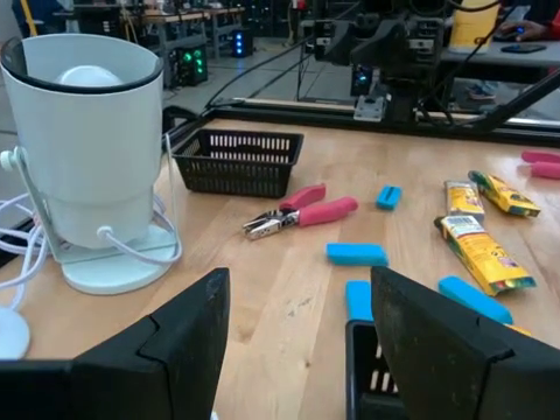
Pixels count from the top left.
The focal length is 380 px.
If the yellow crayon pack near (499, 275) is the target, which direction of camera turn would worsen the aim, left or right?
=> Left
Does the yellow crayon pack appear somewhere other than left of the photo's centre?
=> Yes
